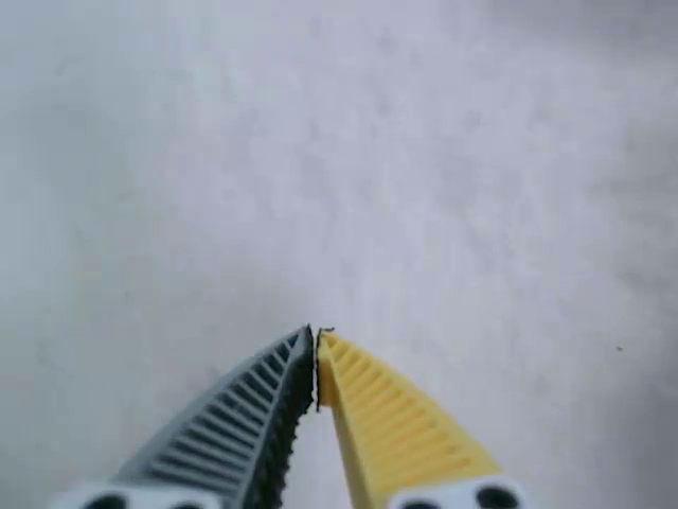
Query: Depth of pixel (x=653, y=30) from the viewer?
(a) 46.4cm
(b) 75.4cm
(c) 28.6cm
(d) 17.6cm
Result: (d) 17.6cm
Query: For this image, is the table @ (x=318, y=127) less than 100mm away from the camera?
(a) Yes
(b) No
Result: (b) No
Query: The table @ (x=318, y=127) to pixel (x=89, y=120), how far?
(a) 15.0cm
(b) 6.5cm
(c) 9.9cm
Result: (c) 9.9cm
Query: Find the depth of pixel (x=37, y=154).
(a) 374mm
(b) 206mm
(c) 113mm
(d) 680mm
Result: (b) 206mm
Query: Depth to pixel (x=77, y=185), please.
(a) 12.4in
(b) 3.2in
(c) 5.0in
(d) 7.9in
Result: (d) 7.9in
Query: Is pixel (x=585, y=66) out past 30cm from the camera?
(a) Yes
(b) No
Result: (b) No
